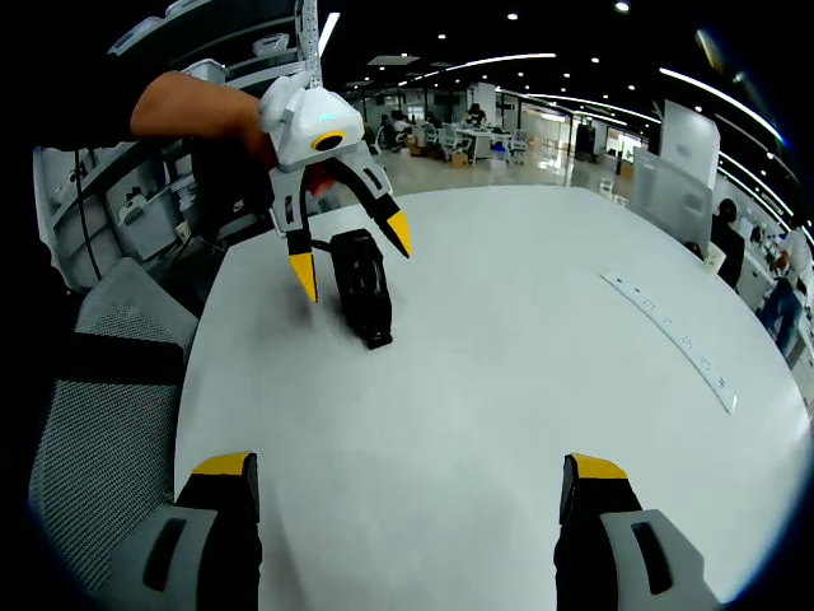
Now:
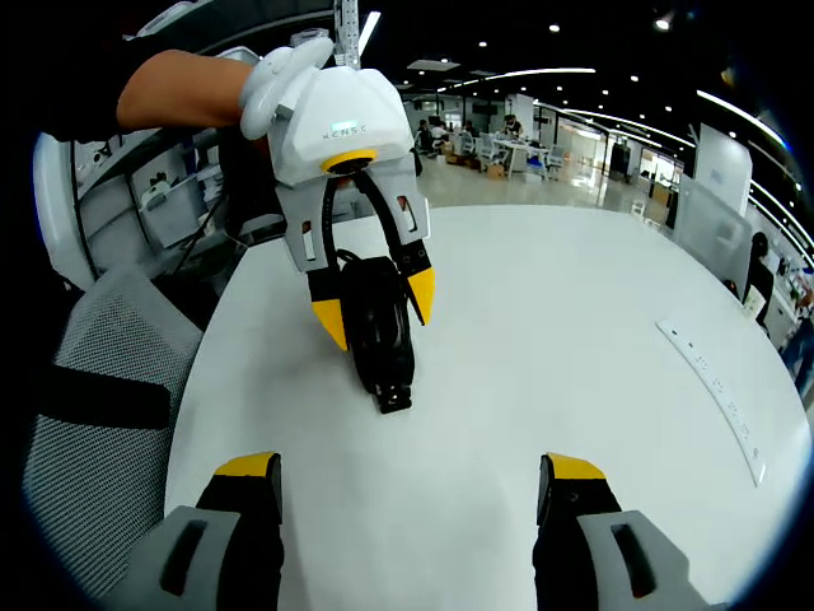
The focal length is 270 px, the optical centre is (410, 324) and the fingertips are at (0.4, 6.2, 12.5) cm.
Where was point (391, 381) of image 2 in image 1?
[375, 324]
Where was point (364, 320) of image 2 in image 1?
[351, 267]
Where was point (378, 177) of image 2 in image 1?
[346, 157]
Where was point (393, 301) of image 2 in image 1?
[372, 258]
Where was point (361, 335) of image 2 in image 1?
[348, 282]
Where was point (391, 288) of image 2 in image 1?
[368, 249]
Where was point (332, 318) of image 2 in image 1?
[308, 272]
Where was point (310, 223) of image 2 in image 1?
[291, 197]
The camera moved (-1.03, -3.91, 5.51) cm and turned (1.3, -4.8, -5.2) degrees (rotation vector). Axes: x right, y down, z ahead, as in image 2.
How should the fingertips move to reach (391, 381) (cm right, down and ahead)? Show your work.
In image 1: (375, 324)
Lens distortion: small
With the camera's turn undone = (375, 324) rotated by (-1.3, 4.8, 5.2) degrees = (398, 328)
Disparity in y = 328 - 381 = -53 px
Pixels from centre = 328 - 324 = 4 px
Depth = (focal length · move down - pixels from centre · move ahead) / disparity = (270 · (-3.91) - 4 · 5.51) / (-53) = (-1055.7 - 22.04) / (-53) = -1077.74 / (-53) = 20.3 cm
Right of the camera = (x - centre x) · depth / focal length = (391 - 410) · 20.3 / 270 = -1.4 cm
Down from the camera = (y - centre y) · depth / focal length = (381 - 324) · 20.3 / 270 = 4.3 cm
Offset = (right, down, depth) - fingertips = (-1.4, 4.3, 20.3) - (0.4, 6.2, 12.5) = (-1.8, -1.9, 7.8) cm
If I closed now, would that point be between the fingertips? no
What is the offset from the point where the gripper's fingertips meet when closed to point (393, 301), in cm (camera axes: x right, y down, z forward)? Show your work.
In image 1: (372, 258)
Lens distortion: too large to triangulate
Depth ≈ 17.5 cm
Right of the camera = (x - centre x) · depth / focal length = (393 - 410) · 17.5 / 270 = -1.1 cm
Down from the camera = (y - centre y) · depth / focal length = (301 - 324) · 17.5 / 270 = -1.5 cm
Offset = (right, down, depth) - fingertips = (-1.1, -1.5, 17.5) - (0.4, 6.2, 12.5) = (-1.5, -7.7, 5.0) cm
If I closed now, would that point be between the fingertips? no
